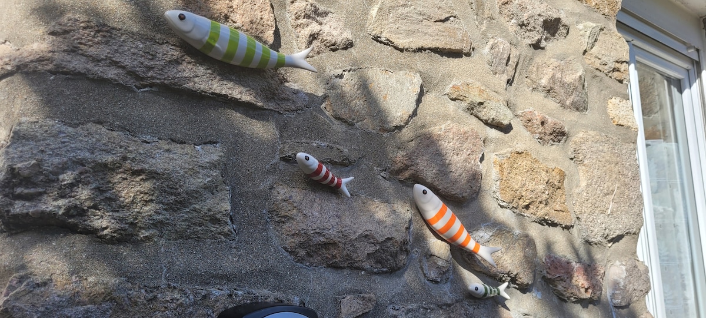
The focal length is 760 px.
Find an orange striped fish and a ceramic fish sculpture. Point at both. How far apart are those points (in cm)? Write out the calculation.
Orange striped fish: pixel (448, 223), depth ≈ 160.4 cm
Ceramic fish sculpture: pixel (230, 43), depth ≈ 136.3 cm
Gap in the image plane ≈ 54.0 cm
Depth gap = 160.4 - 136.3 = 24.1 cm
Total distance = √(gap in the image plane² + depth gap²) = √(54.0² + 24.1²) = 59.1 cm
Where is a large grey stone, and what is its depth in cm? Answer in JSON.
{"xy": [340, 229], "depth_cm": 147.2}
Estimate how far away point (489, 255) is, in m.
1.675
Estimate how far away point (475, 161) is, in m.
1.729
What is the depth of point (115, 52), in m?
1.309
